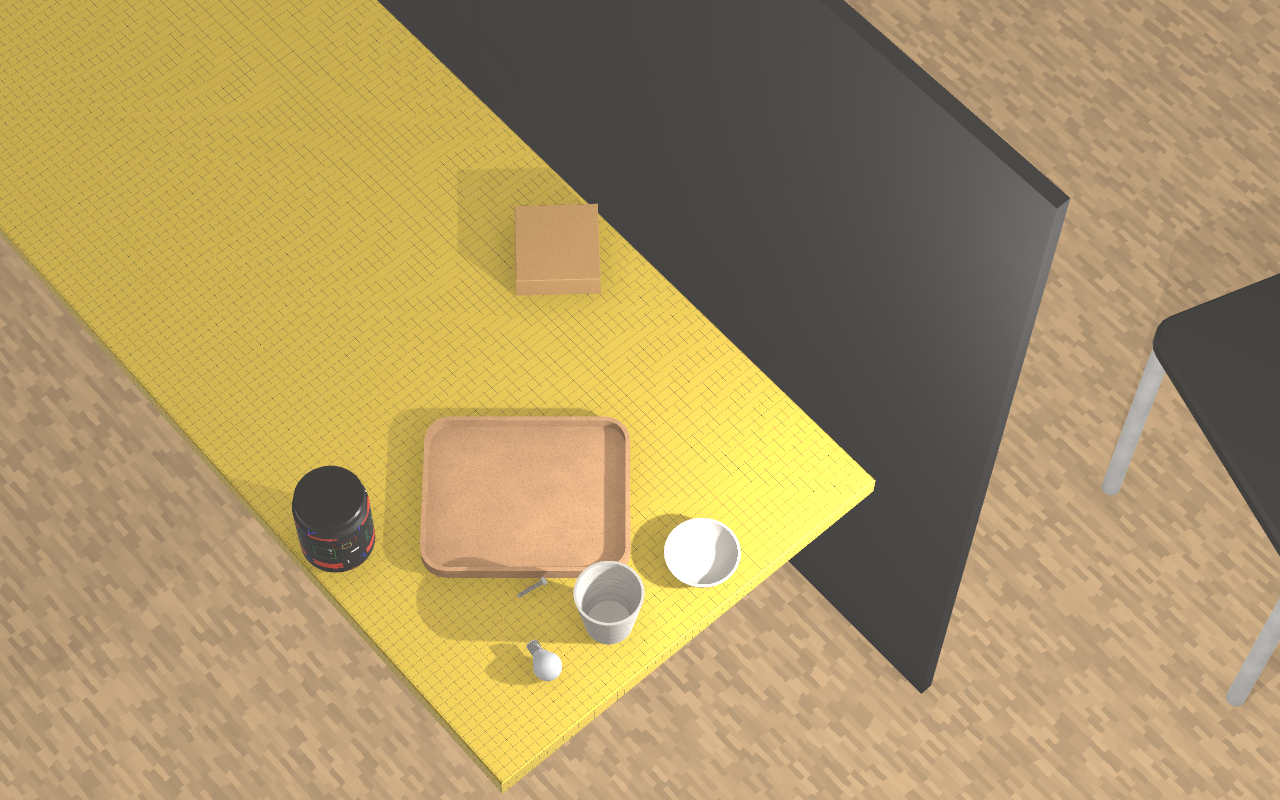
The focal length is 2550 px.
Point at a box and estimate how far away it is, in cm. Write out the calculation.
Position in the image: (557, 249)
Edges: (515, 250), (599, 248)
Span in the image = √((599 - 515)² + (250 - 248)²) = 84 px
Real span ≈ 9.8 cm
Depth = focal length · real span / span in the image = 2550 · 9.8 / 84 = 297.5 cm
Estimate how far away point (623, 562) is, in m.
2.810
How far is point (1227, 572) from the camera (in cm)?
386.9
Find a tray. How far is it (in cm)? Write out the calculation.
Position in the image: (524, 496)
Edges: (422, 497), (629, 497)
Span in the image = 629 - 422 = 207 px
Real span ≈ 23.2 cm
Depth = focal length · real span / span in the image = 2550 · 23.2 / 207 = 285.8 cm
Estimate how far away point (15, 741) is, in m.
3.717
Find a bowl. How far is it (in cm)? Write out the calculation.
Position in the image: (702, 552)
Edges: (664, 553), (740, 553)
Span in the image = 740 - 664 = 76 px
Real span ≈ 8.4 cm
Depth = focal length · real span / span in the image = 2550 · 8.4 / 76 = 281.8 cm
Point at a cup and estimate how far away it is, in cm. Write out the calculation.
Position in the image: (609, 600)
Edges: (609, 561), (609, 643)
Span in the image = 643 - 561 = 82 px
Real span ≈ 8.8 cm
Depth = focal length · real span / span in the image = 2550 · 8.8 / 82 = 273.7 cm
